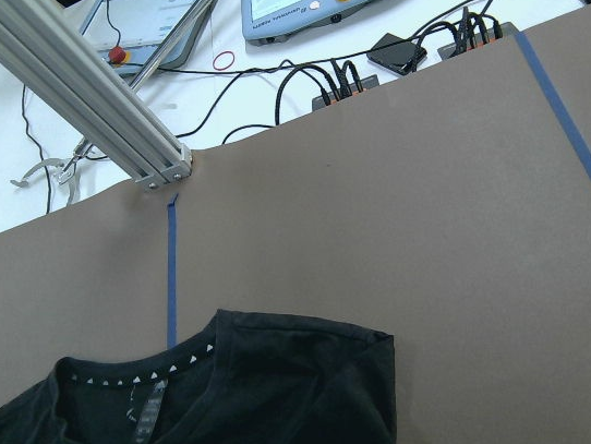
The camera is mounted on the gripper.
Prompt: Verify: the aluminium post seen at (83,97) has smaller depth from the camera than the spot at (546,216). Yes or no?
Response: no

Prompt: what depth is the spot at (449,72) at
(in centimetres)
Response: 51.4 centimetres

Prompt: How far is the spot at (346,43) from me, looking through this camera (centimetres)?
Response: 74.8 centimetres

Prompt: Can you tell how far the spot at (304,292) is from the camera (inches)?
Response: 18.0 inches

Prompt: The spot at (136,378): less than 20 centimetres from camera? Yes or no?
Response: no

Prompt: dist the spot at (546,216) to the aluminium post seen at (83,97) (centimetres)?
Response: 41.9 centimetres

